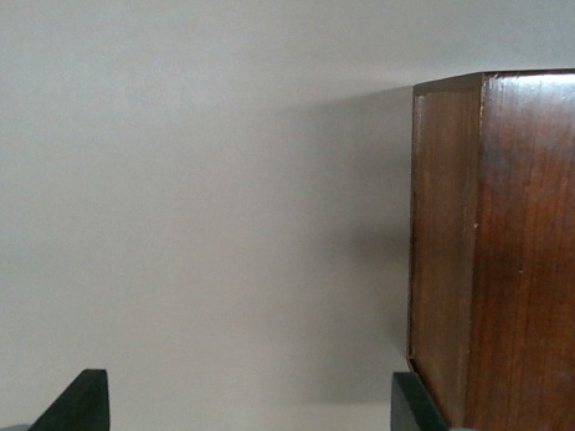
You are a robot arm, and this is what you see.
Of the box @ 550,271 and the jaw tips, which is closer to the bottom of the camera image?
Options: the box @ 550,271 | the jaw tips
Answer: the jaw tips
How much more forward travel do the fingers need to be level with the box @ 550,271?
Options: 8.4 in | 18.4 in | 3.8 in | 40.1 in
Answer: 8.4 in
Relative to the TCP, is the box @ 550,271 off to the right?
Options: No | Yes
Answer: Yes
